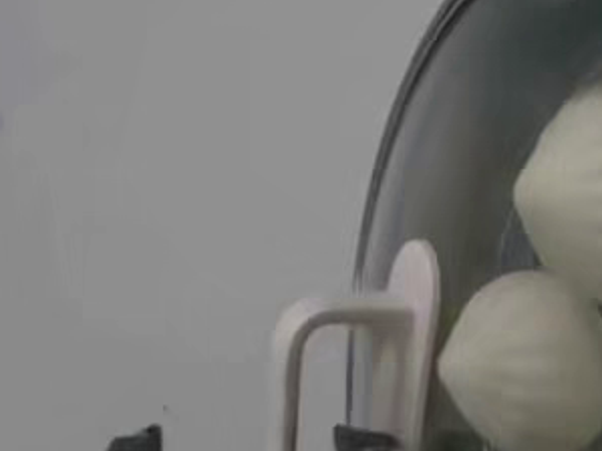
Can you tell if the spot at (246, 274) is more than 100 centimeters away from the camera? nope
